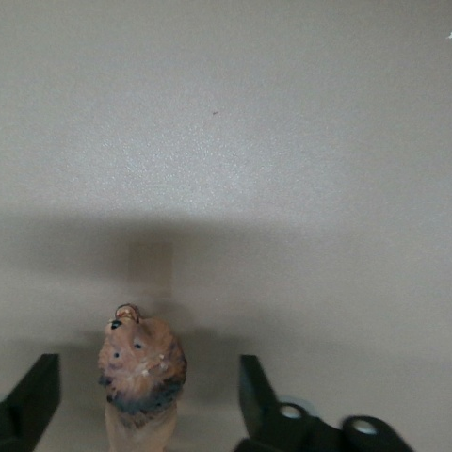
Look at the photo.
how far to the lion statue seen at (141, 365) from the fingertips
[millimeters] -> 42
